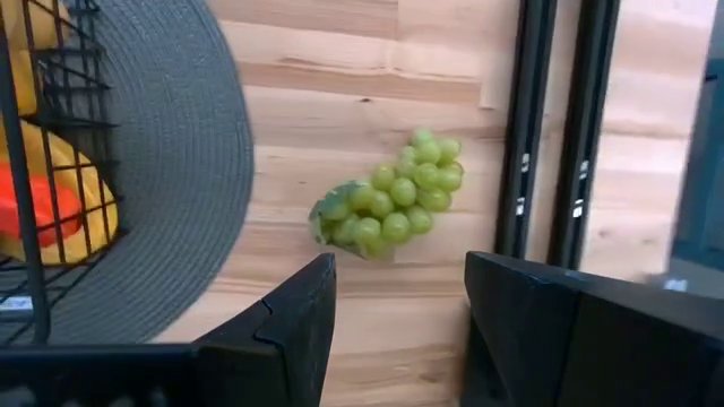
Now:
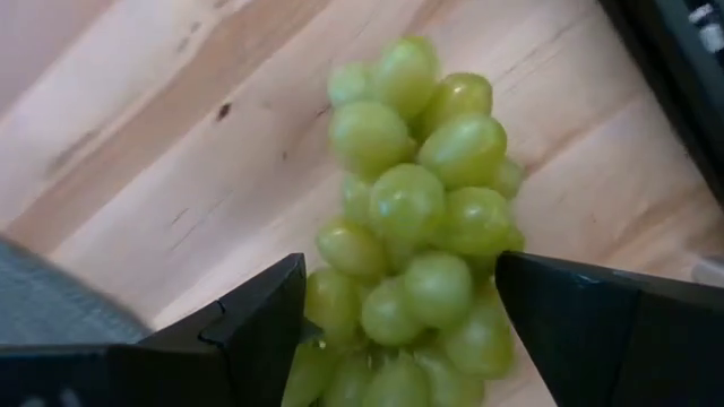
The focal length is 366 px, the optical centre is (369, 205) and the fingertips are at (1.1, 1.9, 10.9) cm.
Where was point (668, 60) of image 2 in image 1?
[505, 208]
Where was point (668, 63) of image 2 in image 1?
[505, 209]
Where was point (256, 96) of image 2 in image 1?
[381, 106]
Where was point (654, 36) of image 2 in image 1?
[507, 198]
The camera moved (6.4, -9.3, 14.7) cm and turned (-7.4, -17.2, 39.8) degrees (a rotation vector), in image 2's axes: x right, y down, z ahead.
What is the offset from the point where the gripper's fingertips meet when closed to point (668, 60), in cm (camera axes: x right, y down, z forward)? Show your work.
Match in image 1: (505, 208)
Lens distortion: small
With the camera's turn undone = (505, 208) rotated by (7.4, 17.2, -39.8) degrees = (591, 13)
Disparity in x = 591 - 668 = -77 px
Pixels from centre = 591 - 369 = 222 px
Depth = (focal length * move right - pixels from centre * move ahead) / disparity = (366 * 6.4 - 222 * 14.7) / (-77) = (2342.4 - 3263.4) / (-77) = -921 / (-77) = 12.0 cm
Right of the camera = (x - centre x) * depth / focal length = (668 - 369) * 12.0 / 366 = 9.8 cm
Down from the camera = (y - centre y) * depth / focal length = (60 - 205) * 12.0 / 366 = -4.8 cm
Offset = (right, down, depth) - fingertips = (9.8, -4.8, 12.0) - (1.1, 1.9, 10.9) = (8.7, -6.7, 1.1) cm
Between the fingers? no
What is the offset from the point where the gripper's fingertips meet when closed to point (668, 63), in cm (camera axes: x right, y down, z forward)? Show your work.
Match in image 1: (505, 209)
Lens distortion: small
With the camera's turn undone = (505, 209) rotated by (7.4, 17.2, -39.8) degrees = (592, 14)
Disparity in x = 592 - 668 = -76 px
Pixels from centre = 592 - 369 = 223 px
Depth = (focal length * move right - pixels from centre * move ahead) / disparity = (366 * 6.4 - 223 * 14.7) / (-76) = (2342.4 - 3278.1) / (-76) = -935.7 / (-76) = 12.3 cm
Right of the camera ≈ 10.2 cm
Down from the camera ≈ -4.9 cm
Offset = (right, down, depth) - fingertips = (10.2, -4.9, 12.3) - (1.1, 1.9, 10.9) = (9.1, -6.8, 1.4) cm
Between the fingers? no
